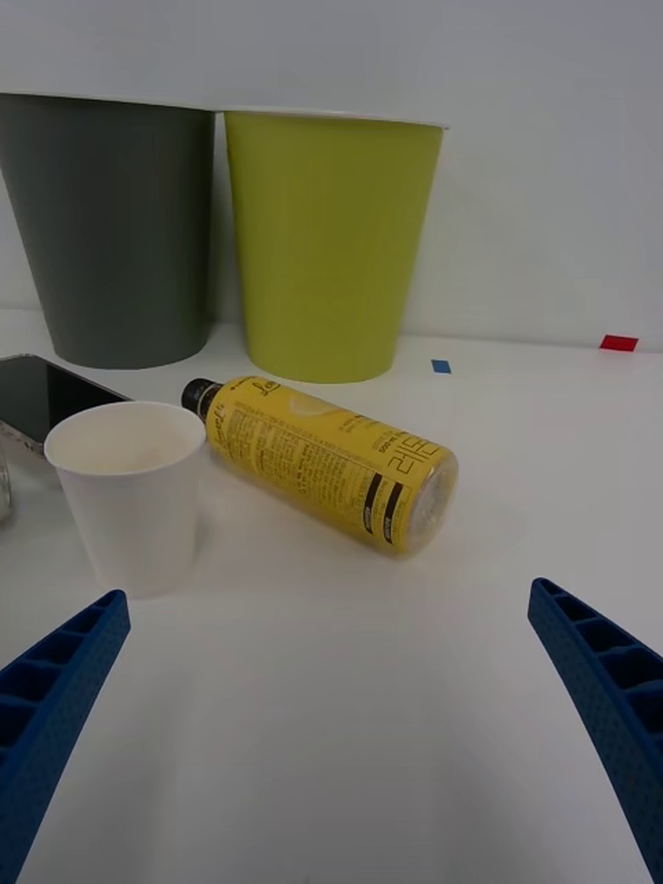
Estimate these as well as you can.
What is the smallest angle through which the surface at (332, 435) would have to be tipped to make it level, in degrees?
31°
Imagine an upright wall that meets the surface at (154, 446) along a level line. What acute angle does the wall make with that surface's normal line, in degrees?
79°
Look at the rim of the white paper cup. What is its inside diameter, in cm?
7 cm
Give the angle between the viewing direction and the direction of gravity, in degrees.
60°
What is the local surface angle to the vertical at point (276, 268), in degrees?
5°
